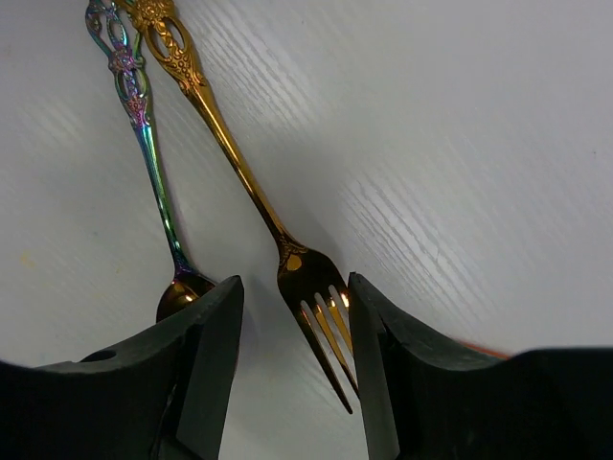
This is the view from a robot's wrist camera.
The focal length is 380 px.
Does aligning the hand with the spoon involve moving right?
no
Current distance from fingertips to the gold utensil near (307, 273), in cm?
1.1
